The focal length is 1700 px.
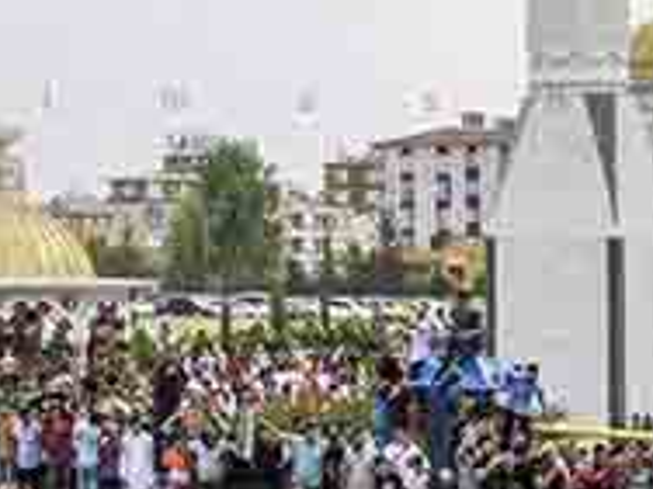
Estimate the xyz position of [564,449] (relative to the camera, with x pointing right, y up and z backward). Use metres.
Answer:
(2.80, -2.45, -20.81)

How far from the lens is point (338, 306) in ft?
232

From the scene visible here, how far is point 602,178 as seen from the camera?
29986mm

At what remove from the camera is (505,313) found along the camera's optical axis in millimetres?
30634

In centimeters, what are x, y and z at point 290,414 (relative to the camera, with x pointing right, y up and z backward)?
(-58, -268, -2698)

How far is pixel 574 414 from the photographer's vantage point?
30478 mm

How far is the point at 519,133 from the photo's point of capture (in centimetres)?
3065

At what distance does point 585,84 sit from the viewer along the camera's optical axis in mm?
30056

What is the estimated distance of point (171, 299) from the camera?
79.0 m

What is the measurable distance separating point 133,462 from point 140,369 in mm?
13484

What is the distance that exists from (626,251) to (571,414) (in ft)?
9.77

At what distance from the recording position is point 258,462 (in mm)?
20600

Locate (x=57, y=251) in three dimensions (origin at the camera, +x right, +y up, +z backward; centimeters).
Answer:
(-654, -15, -4121)

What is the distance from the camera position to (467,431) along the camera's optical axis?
22.2 m
